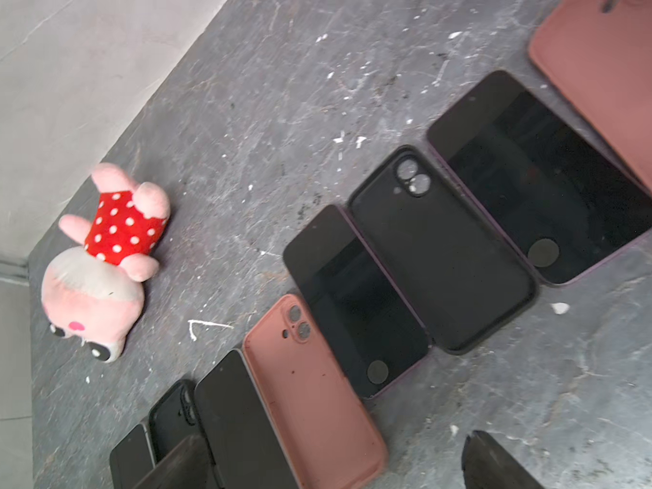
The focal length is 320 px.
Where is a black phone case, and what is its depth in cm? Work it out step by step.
Location: (465, 281)
Opposite edges: (378, 167), (498, 327)
Apparent span = √((498 - 378)² + (327 - 167)²) = 200 px
Real span ≈ 15.4 cm
Depth = focal length · real span / apparent span = 320 · 15.4 / 200 = 24.6 cm
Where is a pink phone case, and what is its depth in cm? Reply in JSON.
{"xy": [330, 437], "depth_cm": 25.1}
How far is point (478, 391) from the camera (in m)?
0.211
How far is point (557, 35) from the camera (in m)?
0.236
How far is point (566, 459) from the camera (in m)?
0.183
